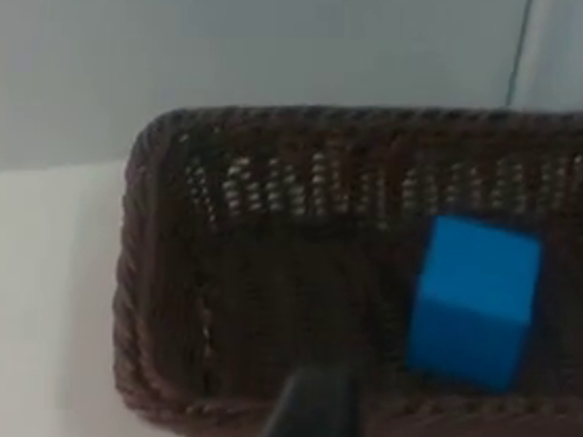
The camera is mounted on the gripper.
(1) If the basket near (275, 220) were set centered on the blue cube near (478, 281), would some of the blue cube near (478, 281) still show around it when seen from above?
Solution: no
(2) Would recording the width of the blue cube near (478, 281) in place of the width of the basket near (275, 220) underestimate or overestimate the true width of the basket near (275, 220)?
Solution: underestimate
